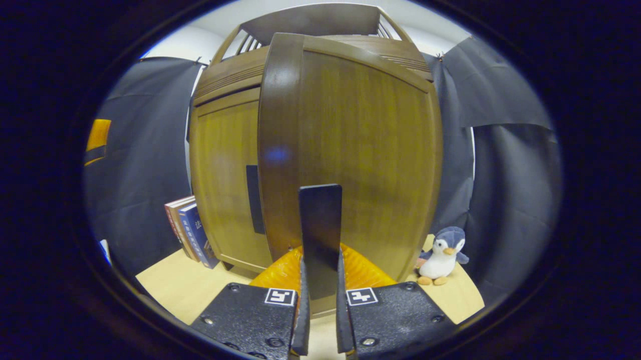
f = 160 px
**what is distance of point (222, 164) to the camera
In cm, please. Tell me briefly.**
Somewhere near 29.3 centimetres.

**From the camera's point of view, is point (212, 168) or point (313, 227) farther away? Tell me briefly.**
point (212, 168)

**If you measured straight from point (222, 164) to point (216, 128) with a ruler, what would you get, in cm? Tell me briefly.**
About 9.4 centimetres.

**Say the depth of point (302, 274). In cm, please. Answer in a sentence.**
I'd estimate 8.3 centimetres.

**depth of point (216, 128)
In cm, please. Tell me briefly.**
Approximately 27.6 centimetres.

**In this picture, how far from the camera is point (343, 259), in cm? Tell me briefly.**
Approximately 10.0 centimetres.

**How far off is point (310, 148) from whoever took this picture, in cm? Tell me briefly.**
Looks like 13.2 centimetres.

